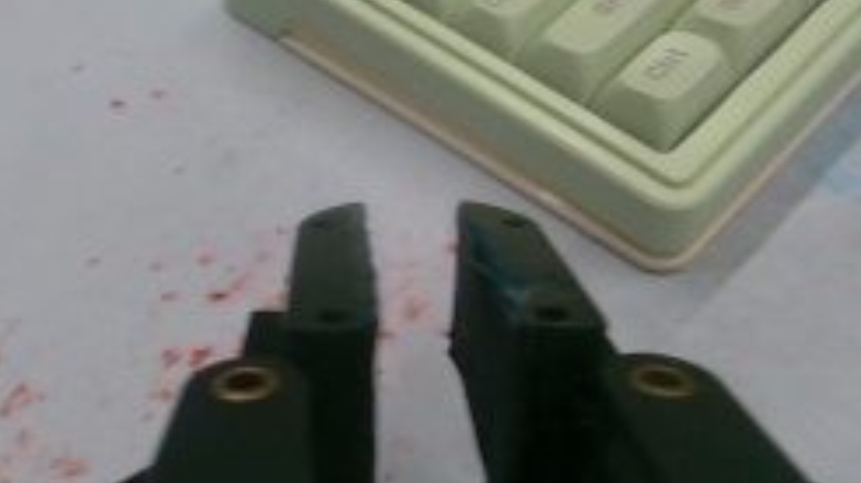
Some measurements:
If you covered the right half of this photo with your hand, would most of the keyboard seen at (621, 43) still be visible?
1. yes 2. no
2.
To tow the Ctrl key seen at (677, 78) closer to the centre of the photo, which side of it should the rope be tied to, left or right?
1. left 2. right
1.
